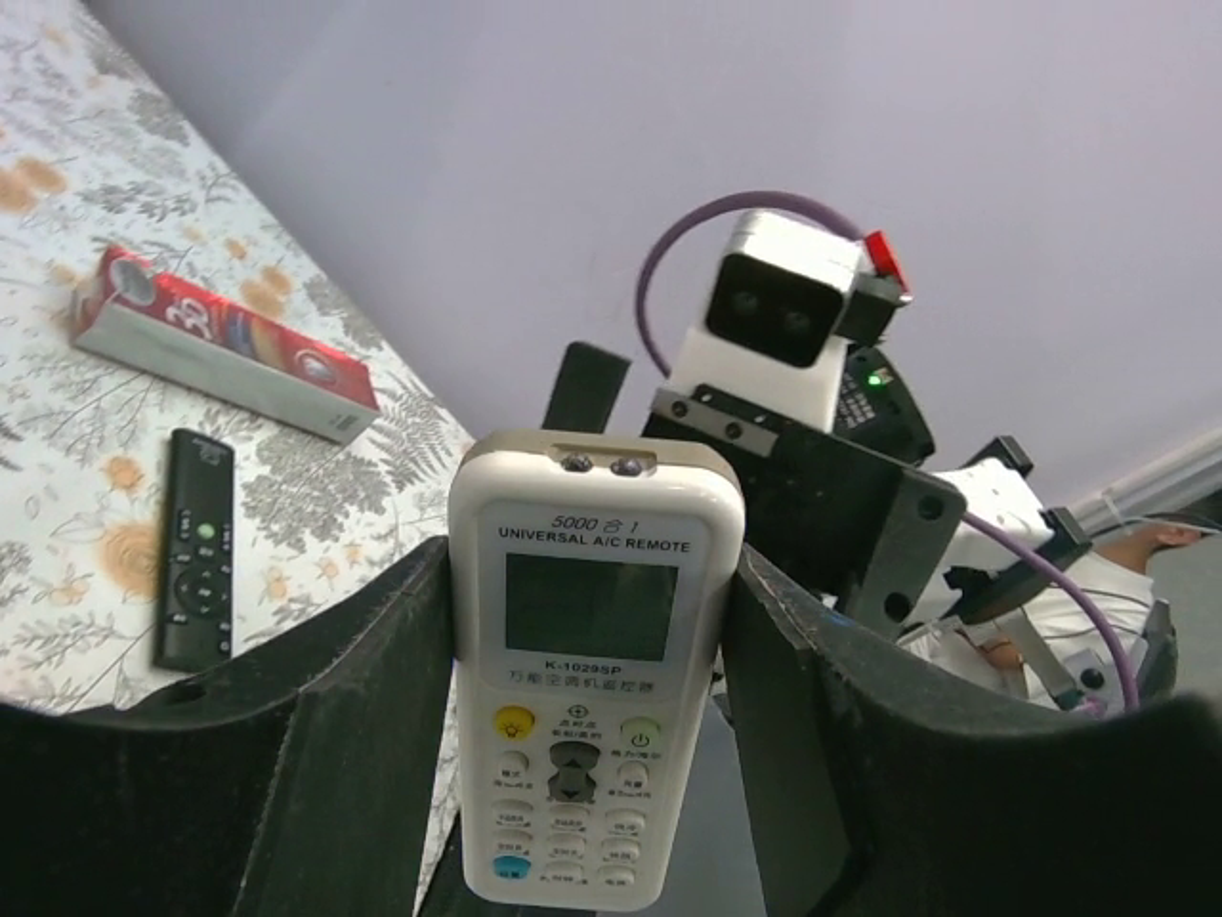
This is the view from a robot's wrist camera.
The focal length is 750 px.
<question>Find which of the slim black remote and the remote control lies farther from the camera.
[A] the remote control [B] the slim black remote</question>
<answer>[B] the slim black remote</answer>
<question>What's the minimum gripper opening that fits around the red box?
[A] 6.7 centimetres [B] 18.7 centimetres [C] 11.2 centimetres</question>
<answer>[A] 6.7 centimetres</answer>
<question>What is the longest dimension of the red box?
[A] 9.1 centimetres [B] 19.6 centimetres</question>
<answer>[B] 19.6 centimetres</answer>
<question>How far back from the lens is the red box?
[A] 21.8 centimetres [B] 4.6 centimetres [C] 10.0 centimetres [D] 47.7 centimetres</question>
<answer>[D] 47.7 centimetres</answer>
